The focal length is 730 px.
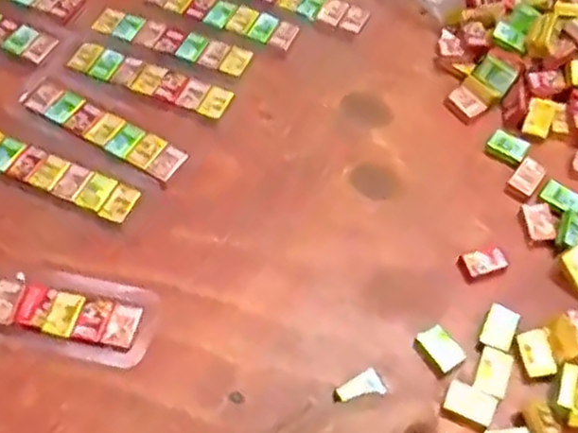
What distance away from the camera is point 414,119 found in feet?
1.640

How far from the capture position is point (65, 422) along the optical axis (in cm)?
38.3

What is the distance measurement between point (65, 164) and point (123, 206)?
0.170ft

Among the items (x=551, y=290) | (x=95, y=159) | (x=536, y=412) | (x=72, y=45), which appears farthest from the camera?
(x=72, y=45)

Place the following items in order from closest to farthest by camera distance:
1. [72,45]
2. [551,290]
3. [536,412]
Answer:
[536,412], [551,290], [72,45]

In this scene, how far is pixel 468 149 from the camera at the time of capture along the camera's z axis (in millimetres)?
485

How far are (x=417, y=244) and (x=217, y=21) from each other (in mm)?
227

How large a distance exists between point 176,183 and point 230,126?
5.7 cm

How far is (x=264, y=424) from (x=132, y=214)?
0.152 metres

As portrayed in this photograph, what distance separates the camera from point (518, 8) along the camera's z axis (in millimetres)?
541

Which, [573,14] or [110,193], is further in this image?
[573,14]

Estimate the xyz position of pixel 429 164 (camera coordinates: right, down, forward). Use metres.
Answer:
(0.093, -0.035, 0.481)

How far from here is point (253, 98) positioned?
50.1cm

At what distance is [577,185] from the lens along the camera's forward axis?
1.529 ft

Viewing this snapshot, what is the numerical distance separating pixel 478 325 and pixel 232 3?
0.297m

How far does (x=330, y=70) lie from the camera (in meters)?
0.520

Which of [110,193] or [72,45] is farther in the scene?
[72,45]

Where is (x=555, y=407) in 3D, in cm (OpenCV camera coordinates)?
(14.2, 10.2, 38.8)

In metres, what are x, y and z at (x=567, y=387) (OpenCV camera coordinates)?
(0.147, 0.090, 0.384)

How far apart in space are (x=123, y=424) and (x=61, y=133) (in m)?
0.201

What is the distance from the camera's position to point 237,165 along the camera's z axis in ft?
1.562

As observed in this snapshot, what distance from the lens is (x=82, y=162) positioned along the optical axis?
0.471 meters

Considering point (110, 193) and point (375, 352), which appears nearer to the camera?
point (375, 352)
